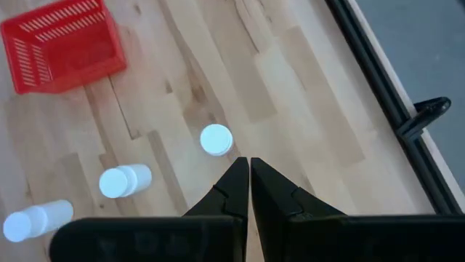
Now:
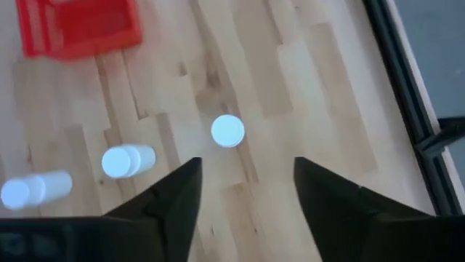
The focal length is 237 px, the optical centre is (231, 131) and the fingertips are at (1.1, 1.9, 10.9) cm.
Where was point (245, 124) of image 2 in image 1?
[232, 131]
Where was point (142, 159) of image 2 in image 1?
[139, 177]
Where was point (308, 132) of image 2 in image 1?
[294, 131]
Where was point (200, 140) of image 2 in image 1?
[191, 152]
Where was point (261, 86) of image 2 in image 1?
[244, 94]
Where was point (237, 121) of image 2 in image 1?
[224, 130]
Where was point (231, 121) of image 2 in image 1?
[218, 130]
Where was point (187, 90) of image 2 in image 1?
[175, 106]
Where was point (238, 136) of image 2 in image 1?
[227, 143]
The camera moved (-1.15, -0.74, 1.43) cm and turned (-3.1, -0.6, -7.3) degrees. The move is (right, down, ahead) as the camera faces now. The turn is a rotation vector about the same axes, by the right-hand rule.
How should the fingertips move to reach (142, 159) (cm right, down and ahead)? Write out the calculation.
Match in image 1: (139, 177)
Lens distortion: small
With the camera's turn undone = (139, 177) rotated by (3.1, 0.6, 7.3) degrees = (138, 152)
Disparity in y = 152 − 159 = -7 px, too small to triangulate
Depth ≈ 30.1 cm
Right of the camera = (x − centre x) × depth ÷ focal length = (142 − 231) × 30.1 ÷ 237 = -11.3 cm
Down from the camera = (y − centre y) × depth ÷ focal length = (159 − 131) × 30.1 ÷ 237 = 3.6 cm
From the fingertips = (right, down, depth) − fingertips = (-11.3, 3.6, 30.1) − (1.1, 1.9, 10.9) = (-12.4, 1.7, 19.2) cm
Between the fingers? no
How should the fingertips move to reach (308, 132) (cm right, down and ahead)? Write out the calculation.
Match in image 1: (294, 131)
Lens distortion: small
With the camera's turn undone = (294, 131) rotated by (3.1, 0.6, 7.3) degrees = (297, 126)
Disparity in x = 297 − 308 = -11 px
Pixels from centre = 297 − 231 = 66 px
Depth = (focal length × move right − pixels from centre × move ahead) ÷ disparity = (237 × (-1.15) − 66 × 1.43) ÷ (-11) = (-272.55 − 94.38) ÷ (-11) = -366.93 ÷ (-11) = 33.4 cm
Right of the camera = (x − centre x) × depth ÷ focal length = (308 − 231) × 33.4 ÷ 237 = 10.9 cm
Down from the camera = (y − centre y) × depth ÷ focal length = (132 − 131) × 33.4 ÷ 237 = 0.1 cm
From the fingertips = (right, down, depth) − fingertips = (10.9, 0.1, 33.4) − (1.1, 1.9, 10.9) = (9.8, -1.8, 22.5) cm
Between the fingers? no
